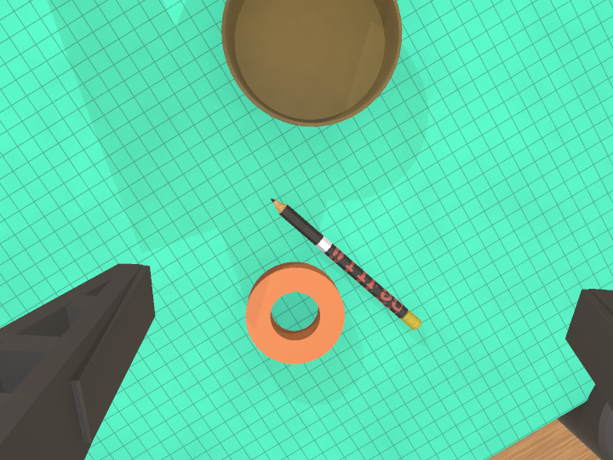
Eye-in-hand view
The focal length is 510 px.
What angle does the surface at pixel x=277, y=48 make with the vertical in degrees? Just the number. 90
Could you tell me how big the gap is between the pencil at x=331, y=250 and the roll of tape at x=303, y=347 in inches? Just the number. 0.4
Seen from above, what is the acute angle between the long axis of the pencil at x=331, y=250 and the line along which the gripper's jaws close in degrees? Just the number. 38
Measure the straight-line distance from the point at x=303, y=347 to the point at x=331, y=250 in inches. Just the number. 2.6
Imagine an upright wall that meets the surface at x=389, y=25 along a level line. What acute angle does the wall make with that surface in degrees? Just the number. 13
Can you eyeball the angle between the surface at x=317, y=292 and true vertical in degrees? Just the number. 90
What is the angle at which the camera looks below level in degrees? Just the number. 82
